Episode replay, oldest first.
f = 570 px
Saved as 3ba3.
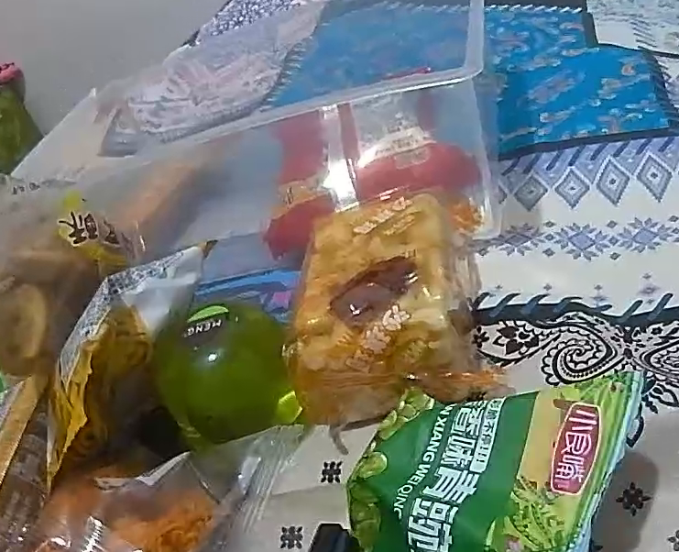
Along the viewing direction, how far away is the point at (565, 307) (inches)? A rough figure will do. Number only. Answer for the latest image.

6

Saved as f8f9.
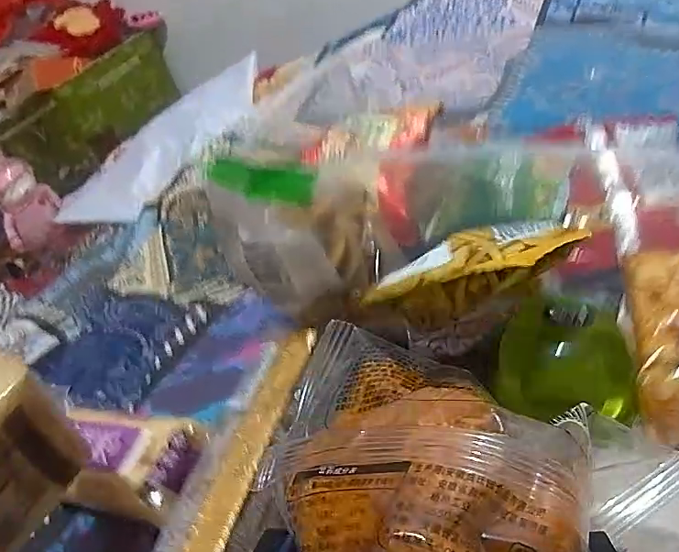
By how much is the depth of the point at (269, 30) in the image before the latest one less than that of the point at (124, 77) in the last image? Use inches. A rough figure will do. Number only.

41

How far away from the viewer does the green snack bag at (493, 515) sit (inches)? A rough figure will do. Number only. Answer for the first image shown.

3

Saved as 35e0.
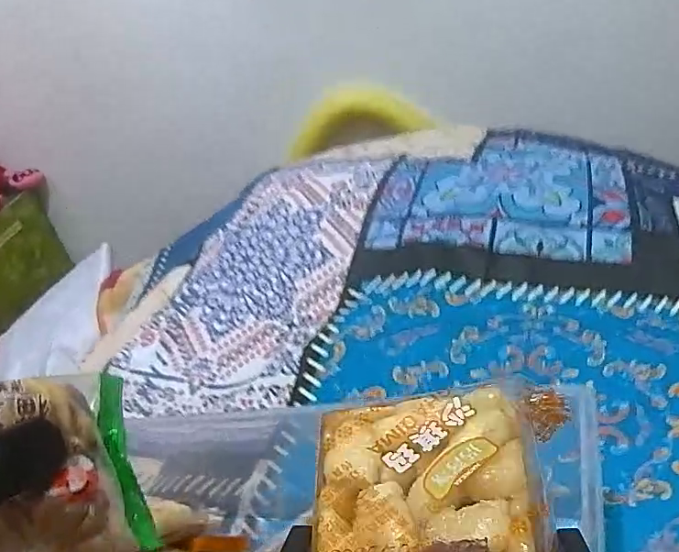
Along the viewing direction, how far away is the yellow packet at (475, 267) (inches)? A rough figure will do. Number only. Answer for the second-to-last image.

6

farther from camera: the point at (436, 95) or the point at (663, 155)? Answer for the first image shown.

point at (663, 155)

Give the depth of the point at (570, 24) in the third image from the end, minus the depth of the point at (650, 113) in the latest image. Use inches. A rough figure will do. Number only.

-30

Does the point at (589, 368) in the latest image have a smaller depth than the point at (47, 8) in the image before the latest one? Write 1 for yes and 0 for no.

1

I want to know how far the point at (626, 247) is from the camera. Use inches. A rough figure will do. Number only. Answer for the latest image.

14

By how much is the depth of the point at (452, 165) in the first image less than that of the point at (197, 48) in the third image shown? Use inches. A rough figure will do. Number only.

42

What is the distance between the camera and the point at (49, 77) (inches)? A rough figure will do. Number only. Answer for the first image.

60

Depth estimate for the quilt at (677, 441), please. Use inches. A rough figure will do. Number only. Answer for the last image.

8

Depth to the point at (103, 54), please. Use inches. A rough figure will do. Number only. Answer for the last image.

52

